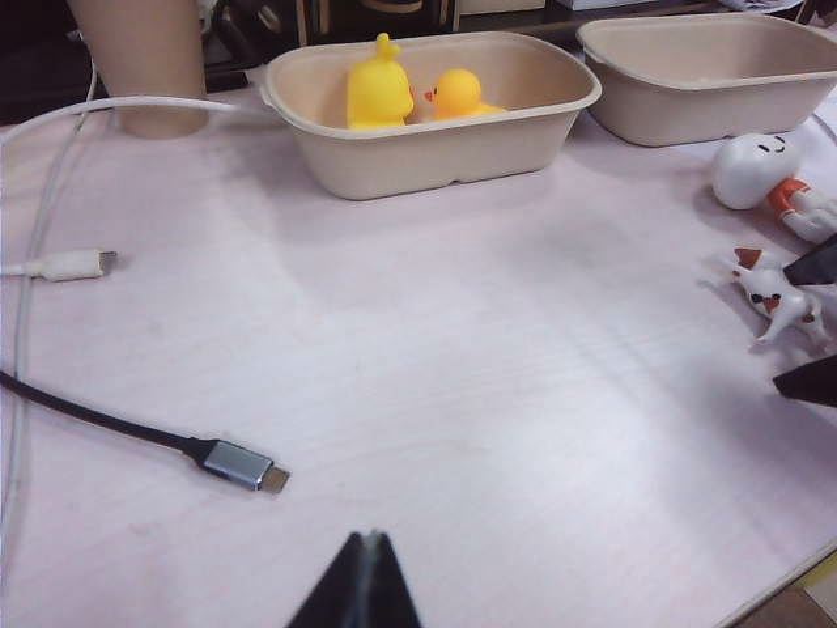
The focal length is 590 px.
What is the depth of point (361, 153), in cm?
29.4
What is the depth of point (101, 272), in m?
0.267
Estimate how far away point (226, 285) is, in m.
0.273
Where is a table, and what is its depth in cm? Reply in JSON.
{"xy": [432, 380], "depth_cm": 24.0}
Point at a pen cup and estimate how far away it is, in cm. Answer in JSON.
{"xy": [141, 59], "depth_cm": 32.6}
